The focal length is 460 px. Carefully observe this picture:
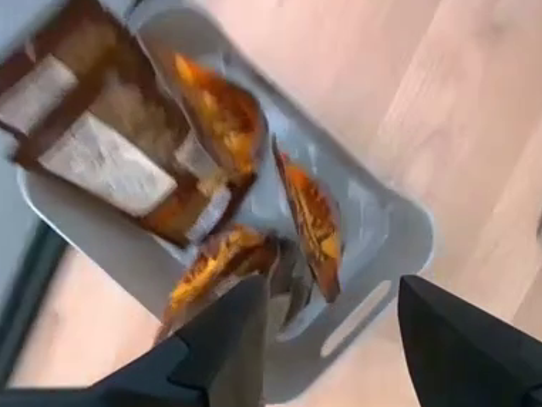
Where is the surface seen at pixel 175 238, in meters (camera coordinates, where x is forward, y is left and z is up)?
(0.302, 0.062, -0.023)

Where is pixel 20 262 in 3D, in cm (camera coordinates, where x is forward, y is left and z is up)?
(32.4, 17.4, -4.1)

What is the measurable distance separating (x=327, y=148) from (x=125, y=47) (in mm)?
141

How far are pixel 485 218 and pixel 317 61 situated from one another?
0.15 metres

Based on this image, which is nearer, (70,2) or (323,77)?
(70,2)

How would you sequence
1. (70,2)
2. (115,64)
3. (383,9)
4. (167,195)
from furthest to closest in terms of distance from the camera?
(383,9) > (167,195) > (115,64) > (70,2)

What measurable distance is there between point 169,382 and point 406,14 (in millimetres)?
303

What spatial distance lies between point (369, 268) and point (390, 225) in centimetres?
3.3

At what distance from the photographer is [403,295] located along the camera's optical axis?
0.331 feet

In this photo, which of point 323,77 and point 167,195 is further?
point 323,77

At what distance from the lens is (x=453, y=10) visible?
0.991ft

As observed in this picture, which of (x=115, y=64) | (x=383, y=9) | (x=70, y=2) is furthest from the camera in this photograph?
(x=383, y=9)

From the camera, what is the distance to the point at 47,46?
21.0 cm

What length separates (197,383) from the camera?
60 millimetres

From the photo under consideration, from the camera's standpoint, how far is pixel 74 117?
9.45 inches

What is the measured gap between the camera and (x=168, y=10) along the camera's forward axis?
0.787 feet

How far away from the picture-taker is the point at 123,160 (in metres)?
0.26

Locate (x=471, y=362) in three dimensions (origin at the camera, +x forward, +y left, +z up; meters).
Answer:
(0.070, -0.031, -0.025)

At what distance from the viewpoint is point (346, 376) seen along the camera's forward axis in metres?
0.32

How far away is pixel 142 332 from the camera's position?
0.33 m

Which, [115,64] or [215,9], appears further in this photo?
[215,9]

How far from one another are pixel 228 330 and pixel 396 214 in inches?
9.39

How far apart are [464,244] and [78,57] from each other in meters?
0.26
